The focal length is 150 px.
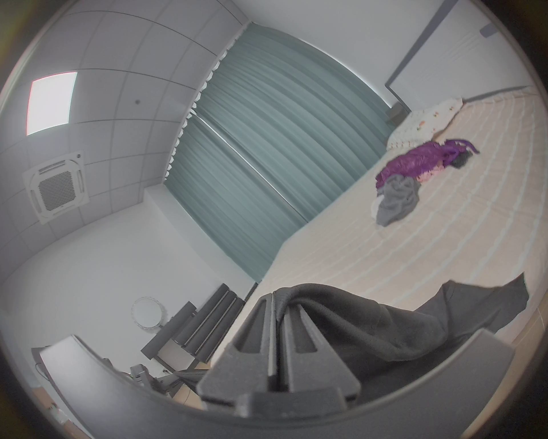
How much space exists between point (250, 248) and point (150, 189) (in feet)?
7.64

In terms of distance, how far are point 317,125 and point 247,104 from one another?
948 mm

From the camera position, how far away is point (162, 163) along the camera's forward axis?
2.28 meters

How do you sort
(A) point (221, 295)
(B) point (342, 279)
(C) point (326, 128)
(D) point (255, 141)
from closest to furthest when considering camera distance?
1. (B) point (342, 279)
2. (C) point (326, 128)
3. (D) point (255, 141)
4. (A) point (221, 295)

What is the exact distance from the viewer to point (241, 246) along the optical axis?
8.196ft

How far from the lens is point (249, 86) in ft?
4.86

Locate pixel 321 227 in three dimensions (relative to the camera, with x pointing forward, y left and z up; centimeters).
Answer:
(111.0, -37.3, -5.9)

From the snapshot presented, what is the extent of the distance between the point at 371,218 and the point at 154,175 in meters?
3.35

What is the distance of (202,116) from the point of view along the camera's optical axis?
6.055 feet

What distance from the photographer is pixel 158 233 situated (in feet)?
7.79

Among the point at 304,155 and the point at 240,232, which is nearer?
the point at 304,155

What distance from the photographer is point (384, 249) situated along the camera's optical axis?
0.41 m

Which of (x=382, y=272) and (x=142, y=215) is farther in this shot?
(x=142, y=215)

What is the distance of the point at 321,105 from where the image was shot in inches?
53.18

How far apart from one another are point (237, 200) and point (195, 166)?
3.236 feet

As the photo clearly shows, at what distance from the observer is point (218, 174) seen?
83.78 inches

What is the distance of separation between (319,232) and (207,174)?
197.4 centimetres

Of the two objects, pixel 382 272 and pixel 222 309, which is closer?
pixel 382 272

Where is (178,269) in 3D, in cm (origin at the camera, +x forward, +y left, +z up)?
(226.2, 167.0, -88.3)

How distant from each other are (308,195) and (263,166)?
0.69 metres

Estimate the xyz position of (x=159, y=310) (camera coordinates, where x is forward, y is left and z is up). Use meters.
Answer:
(1.678, 1.737, -1.382)

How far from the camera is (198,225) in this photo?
2.69 meters

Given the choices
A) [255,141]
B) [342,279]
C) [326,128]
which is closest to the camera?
[342,279]
